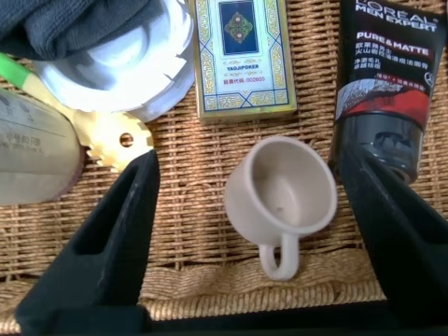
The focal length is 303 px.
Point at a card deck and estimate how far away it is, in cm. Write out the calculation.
Position in the image: (242, 56)
Endpoints: (194, 62), (289, 54)
Size in pixels = sqrt((289 - 194)^2 + (62 - 54)^2) = 95 px
Real size ≈ 6.1 cm
Depth = focal length * real size / size in pixels = 303 * 6.1 / 95 = 19.5 cm
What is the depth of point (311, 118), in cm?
20.8
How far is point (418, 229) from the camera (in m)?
0.082
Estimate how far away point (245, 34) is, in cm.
19.0
